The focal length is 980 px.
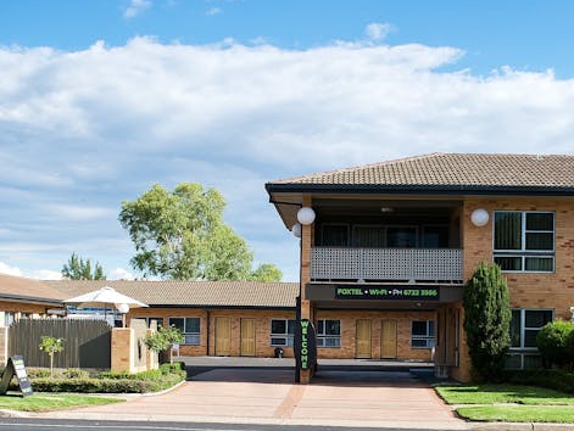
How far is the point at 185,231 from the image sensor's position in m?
70.1

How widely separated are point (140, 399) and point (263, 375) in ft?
34.9

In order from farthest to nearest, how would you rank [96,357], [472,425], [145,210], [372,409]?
[145,210]
[96,357]
[372,409]
[472,425]

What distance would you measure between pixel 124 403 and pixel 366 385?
32.7 ft

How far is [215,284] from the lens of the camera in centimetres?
5455

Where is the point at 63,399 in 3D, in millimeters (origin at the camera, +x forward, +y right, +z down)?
(20609, -4616, 3819)

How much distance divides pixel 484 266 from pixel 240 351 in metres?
24.8

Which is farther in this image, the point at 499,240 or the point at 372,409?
the point at 499,240

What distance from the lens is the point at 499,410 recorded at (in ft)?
62.9

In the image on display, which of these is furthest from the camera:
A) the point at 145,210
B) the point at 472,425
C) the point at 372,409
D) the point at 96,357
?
the point at 145,210

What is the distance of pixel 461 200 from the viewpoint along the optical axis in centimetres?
2965

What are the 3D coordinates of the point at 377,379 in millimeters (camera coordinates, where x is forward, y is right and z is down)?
(32562, 2976, 5400)

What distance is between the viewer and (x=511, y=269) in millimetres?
29425

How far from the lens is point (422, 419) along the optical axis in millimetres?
18959

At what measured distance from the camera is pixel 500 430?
17037 millimetres

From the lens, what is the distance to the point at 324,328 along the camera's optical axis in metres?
49.5

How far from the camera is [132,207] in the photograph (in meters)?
70.5

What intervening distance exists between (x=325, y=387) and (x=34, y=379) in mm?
8477

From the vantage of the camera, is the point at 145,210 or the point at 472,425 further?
the point at 145,210

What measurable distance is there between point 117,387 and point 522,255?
12.8 m

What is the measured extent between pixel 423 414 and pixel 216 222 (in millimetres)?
51324

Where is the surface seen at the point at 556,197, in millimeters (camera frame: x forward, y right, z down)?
(28932, 7971, -521)
